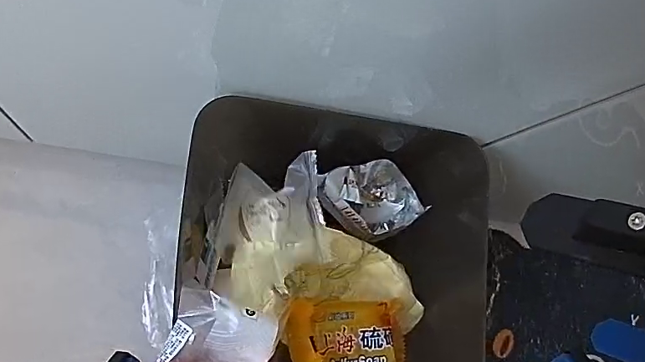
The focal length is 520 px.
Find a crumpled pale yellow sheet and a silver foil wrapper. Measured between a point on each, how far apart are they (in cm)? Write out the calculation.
Crumpled pale yellow sheet: pixel (342, 268), depth ≈ 33.9 cm
Silver foil wrapper: pixel (371, 197), depth ≈ 36.3 cm
Difference across the image ≈ 5.2 cm
Depth difference = 36.3 − 33.9 = 2.4 cm
Distance = √(difference across the image² + depth difference²) = √(5.2² + 2.4²) = 5.7 cm
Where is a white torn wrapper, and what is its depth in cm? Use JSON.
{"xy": [267, 210], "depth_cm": 30.9}
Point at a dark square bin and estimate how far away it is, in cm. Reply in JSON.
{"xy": [459, 277], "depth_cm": 35.5}
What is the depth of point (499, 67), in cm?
23.5
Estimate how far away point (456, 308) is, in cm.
35.0
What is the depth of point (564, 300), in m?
0.807
